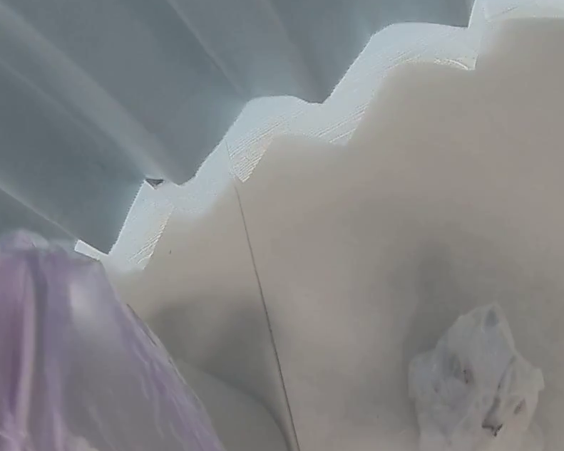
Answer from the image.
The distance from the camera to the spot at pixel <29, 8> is 30.3 cm.
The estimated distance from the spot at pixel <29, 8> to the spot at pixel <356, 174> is 37.0 cm.
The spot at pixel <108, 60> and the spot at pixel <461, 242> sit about 39.9 cm from each other.
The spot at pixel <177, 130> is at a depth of 47.0 cm.
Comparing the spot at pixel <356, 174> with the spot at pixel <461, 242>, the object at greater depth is the spot at pixel <356, 174>.
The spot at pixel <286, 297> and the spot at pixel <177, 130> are 26.1 cm apart.
